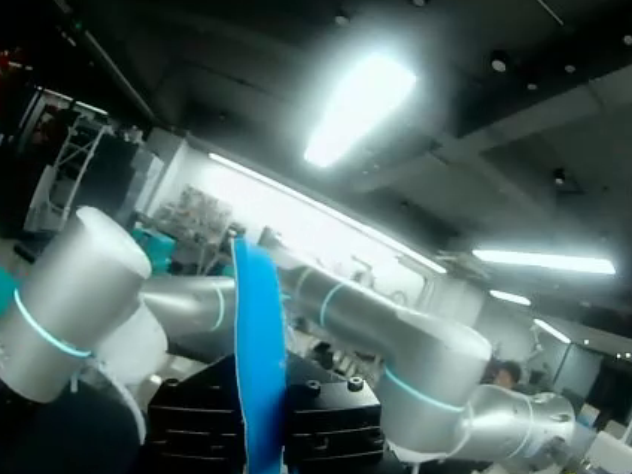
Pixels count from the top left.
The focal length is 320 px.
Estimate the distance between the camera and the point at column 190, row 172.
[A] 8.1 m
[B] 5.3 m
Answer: B
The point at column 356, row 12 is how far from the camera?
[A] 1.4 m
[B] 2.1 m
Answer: B
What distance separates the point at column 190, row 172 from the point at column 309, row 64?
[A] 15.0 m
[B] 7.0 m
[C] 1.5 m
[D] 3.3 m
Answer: D
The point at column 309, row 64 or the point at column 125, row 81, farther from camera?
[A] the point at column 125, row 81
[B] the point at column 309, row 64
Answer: A
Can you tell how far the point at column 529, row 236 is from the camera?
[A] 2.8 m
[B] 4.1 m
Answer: B
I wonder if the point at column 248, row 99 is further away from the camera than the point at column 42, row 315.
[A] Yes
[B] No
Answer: A
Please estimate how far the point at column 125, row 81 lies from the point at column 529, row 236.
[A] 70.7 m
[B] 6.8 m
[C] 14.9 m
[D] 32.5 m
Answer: B
